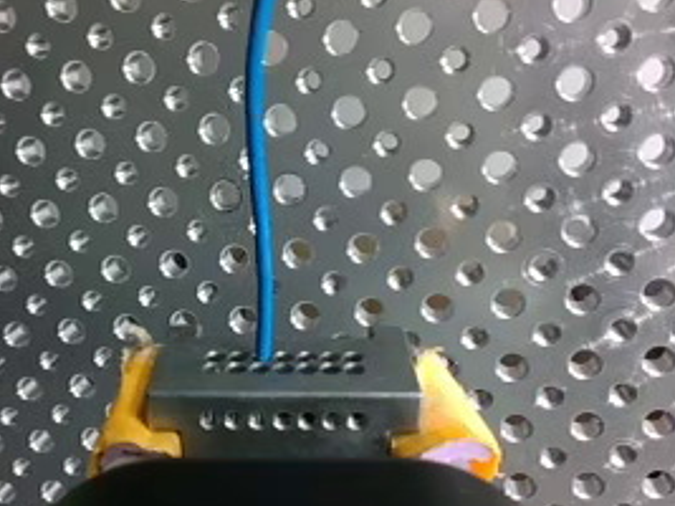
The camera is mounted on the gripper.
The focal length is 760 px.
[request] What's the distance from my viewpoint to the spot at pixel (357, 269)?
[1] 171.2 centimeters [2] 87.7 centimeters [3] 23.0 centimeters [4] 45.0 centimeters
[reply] [3]
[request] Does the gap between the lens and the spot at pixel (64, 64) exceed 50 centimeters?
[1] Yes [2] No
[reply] [2]
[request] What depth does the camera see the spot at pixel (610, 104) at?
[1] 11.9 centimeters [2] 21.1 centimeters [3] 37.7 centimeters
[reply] [2]
